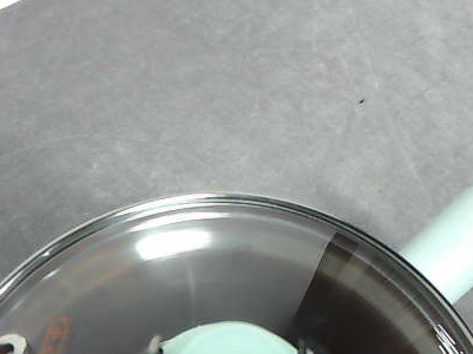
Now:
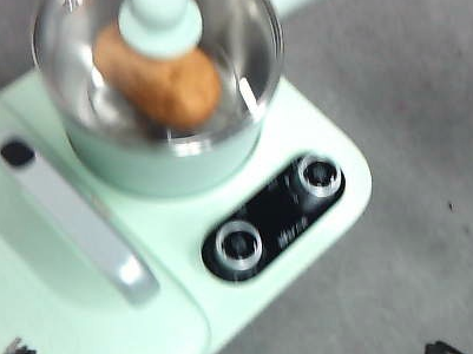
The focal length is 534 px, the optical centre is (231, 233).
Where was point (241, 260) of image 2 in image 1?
out of view
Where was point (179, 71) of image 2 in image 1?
out of view
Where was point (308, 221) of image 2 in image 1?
out of view
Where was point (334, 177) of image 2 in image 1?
out of view
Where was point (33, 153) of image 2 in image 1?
out of view
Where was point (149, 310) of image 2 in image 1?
out of view
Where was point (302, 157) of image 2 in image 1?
out of view
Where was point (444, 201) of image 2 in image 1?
out of view
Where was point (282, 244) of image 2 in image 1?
out of view
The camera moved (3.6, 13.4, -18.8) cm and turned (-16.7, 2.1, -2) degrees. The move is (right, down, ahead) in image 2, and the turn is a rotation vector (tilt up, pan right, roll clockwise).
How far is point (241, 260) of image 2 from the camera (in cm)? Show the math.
Match in image 1: out of view, so can't triangulate
Estimated depth ≈ 37.8 cm
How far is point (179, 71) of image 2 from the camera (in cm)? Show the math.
Match in image 1: out of view, so can't triangulate
Estimated depth ≈ 33.7 cm
